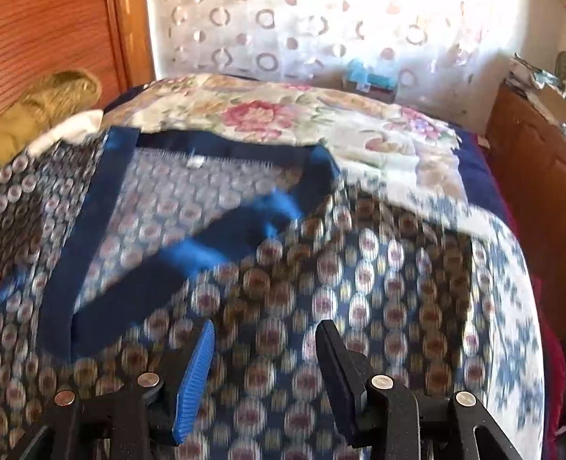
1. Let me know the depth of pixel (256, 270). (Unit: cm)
16.5
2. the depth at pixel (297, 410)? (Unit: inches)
4.2
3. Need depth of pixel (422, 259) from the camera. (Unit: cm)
17.6
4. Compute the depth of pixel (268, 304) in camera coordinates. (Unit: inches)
5.7
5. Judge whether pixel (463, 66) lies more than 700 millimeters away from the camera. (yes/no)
yes
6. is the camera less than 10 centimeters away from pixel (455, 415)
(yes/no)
yes
